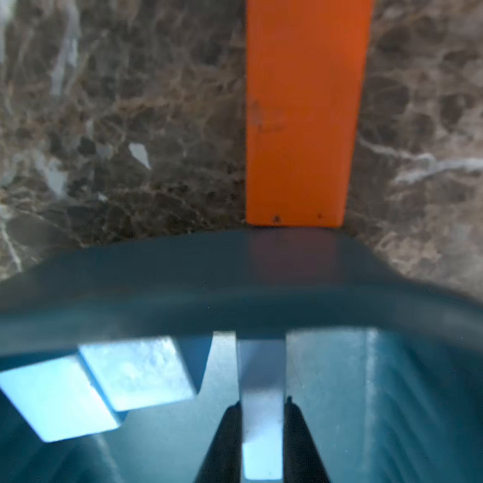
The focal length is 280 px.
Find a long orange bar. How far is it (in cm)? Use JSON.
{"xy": [304, 108], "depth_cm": 7.3}
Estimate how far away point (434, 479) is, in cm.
9.9
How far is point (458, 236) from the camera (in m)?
0.101
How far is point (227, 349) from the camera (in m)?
0.118
